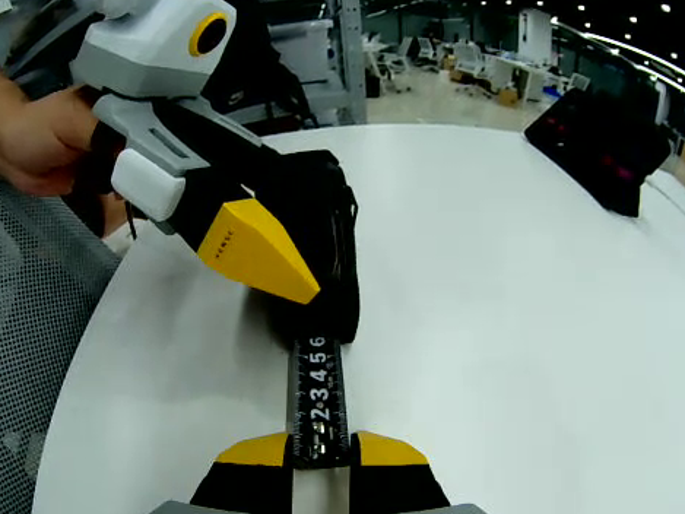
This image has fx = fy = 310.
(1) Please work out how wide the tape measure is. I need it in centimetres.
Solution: 2.2 cm
